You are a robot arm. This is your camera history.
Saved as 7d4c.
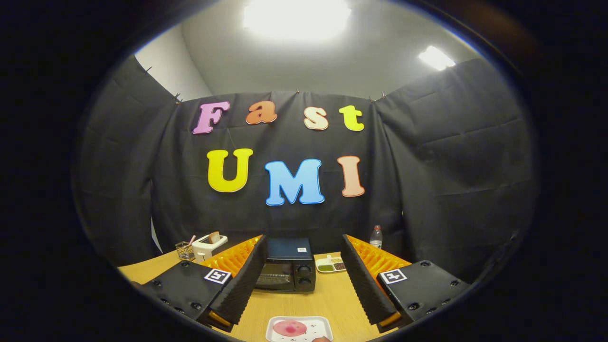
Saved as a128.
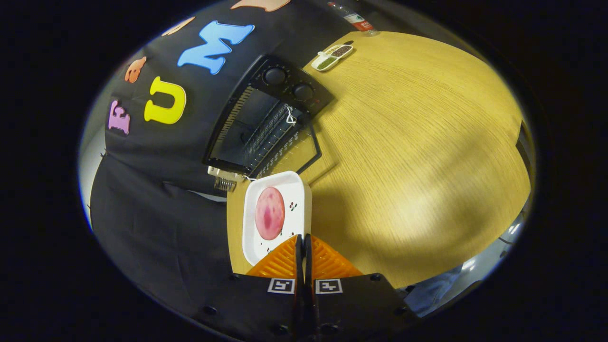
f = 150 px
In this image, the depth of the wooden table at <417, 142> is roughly 15.6 cm.
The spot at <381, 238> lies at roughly 16.0 cm from the camera.
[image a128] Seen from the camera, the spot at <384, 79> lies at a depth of 20.5 cm.
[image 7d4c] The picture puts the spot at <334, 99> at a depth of 114.8 cm.
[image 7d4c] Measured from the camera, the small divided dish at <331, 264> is 60.0 cm away.
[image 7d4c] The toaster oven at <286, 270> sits 35.6 cm from the camera.
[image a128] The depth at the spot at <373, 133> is 20.9 cm.
